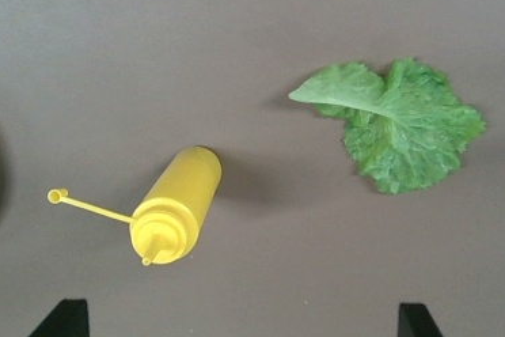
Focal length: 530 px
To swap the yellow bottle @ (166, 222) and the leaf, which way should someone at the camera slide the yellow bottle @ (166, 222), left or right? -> right
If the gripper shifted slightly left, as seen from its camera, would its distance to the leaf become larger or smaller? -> larger
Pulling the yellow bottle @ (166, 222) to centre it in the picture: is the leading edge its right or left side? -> right
